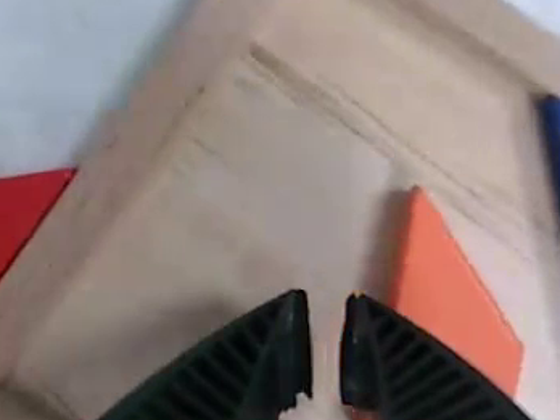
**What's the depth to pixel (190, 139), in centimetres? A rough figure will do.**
around 13 cm

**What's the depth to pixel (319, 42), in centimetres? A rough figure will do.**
around 14 cm

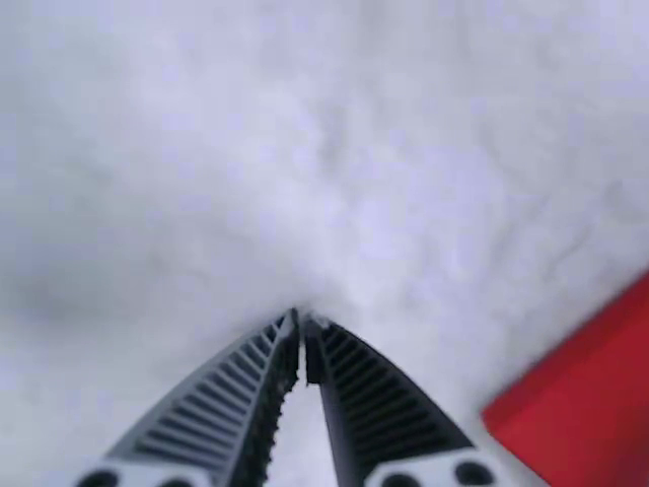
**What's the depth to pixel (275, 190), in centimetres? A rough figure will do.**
around 11 cm

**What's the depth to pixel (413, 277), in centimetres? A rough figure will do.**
around 11 cm

